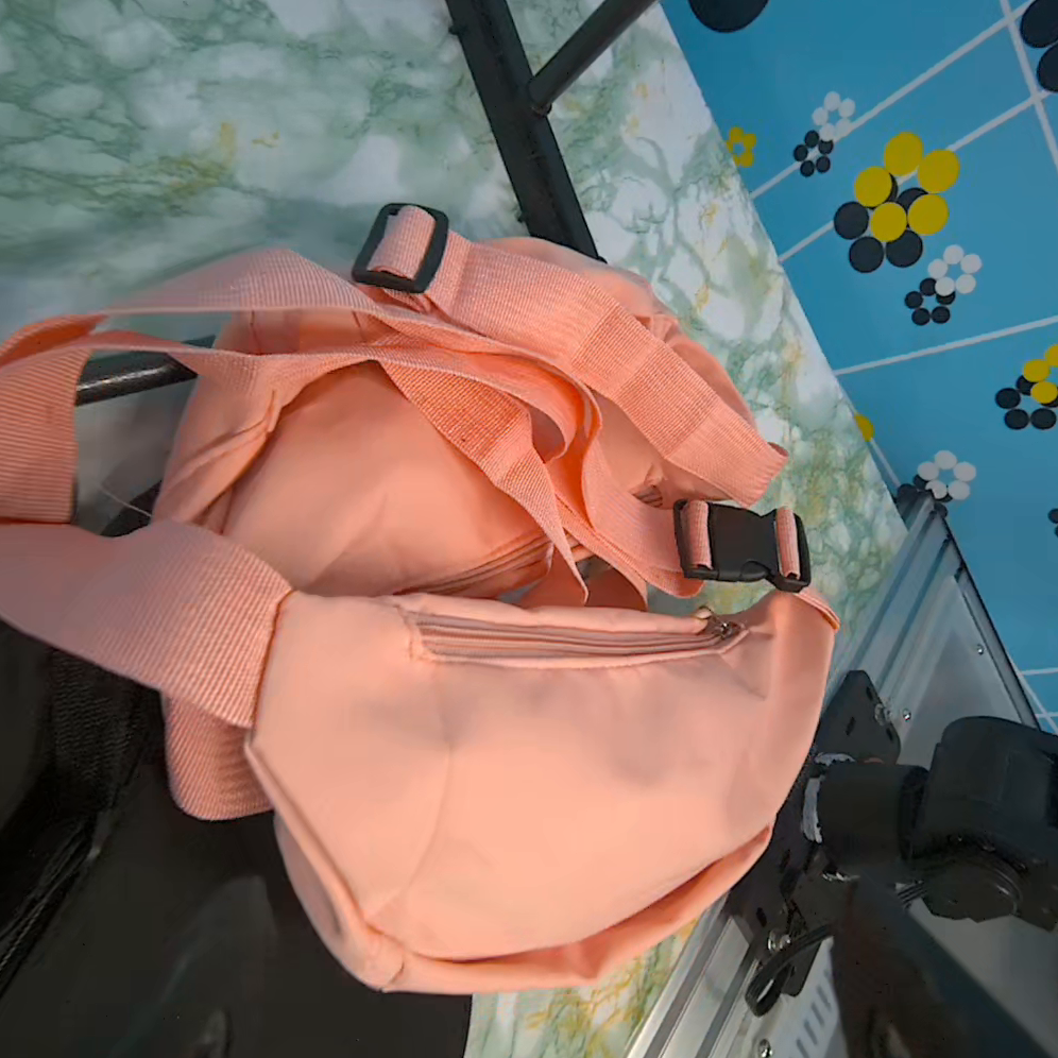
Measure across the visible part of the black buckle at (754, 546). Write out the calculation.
Real span ≈ 6.2 cm
Endpoints: (675, 537), (809, 553)
Span in the image = √((809 - 675)² + (553 - 537)²) = 135 px
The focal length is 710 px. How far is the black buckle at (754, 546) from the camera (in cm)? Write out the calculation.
Distance from the camera = focal length × real span / span in the image = 710 × 6.2 / 135 = 32.6 cm
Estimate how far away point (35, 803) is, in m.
0.21
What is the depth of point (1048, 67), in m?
0.48
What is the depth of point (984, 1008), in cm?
6.6
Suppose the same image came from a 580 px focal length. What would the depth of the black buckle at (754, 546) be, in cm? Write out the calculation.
Distance from the camera = focal length × real span / span in the image = 580 × 6.2 / 135 = 26.6 cm
